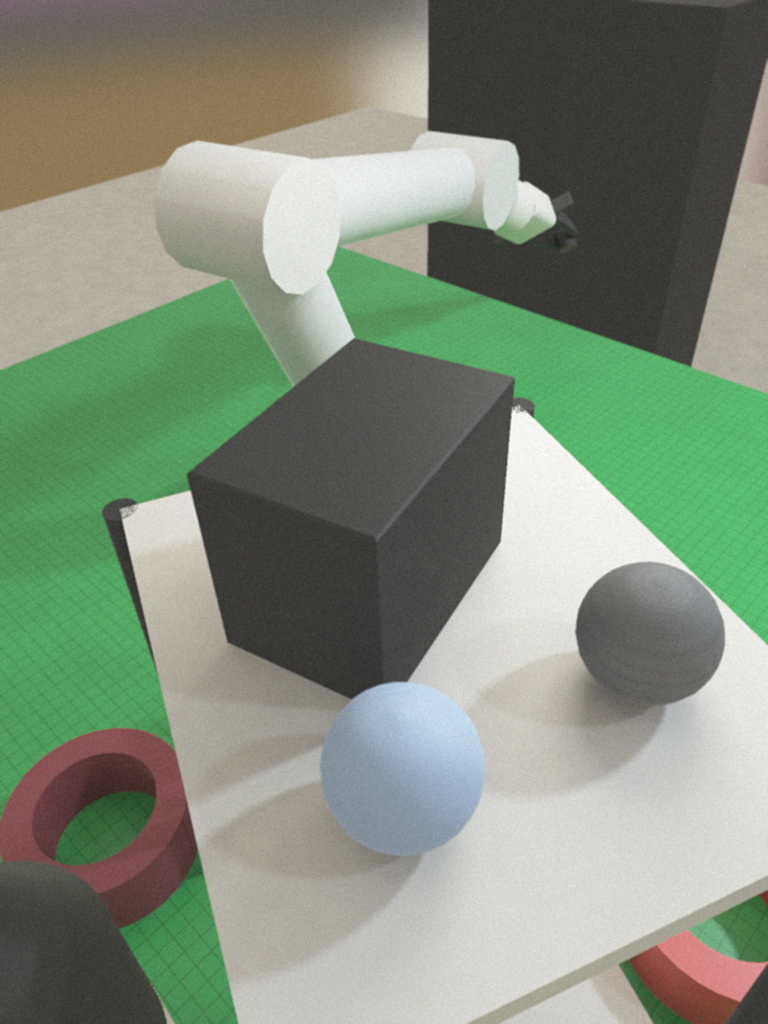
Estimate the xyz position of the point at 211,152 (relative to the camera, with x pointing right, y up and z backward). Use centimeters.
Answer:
(-10.6, 22.2, -48.2)

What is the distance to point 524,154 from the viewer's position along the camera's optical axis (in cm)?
204.6

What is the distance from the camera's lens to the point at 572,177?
6.507ft

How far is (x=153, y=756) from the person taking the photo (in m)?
0.516

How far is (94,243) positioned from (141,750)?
3864mm

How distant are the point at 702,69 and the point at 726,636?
70.61 inches

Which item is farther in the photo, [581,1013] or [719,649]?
[581,1013]

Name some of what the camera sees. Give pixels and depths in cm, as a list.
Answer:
- box (357,513): 20.2 cm

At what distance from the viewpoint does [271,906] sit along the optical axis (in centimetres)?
19.8

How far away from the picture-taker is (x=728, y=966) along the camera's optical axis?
1.339 feet

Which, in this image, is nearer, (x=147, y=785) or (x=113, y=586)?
(x=147, y=785)

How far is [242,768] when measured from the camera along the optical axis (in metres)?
0.229

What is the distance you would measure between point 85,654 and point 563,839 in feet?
1.738

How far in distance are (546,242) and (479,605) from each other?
0.845 metres

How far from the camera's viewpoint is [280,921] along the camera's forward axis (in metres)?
0.195

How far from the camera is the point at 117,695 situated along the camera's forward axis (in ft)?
2.016

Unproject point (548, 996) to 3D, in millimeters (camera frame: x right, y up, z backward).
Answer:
(40, -117, -189)

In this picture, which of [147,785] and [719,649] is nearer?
[719,649]
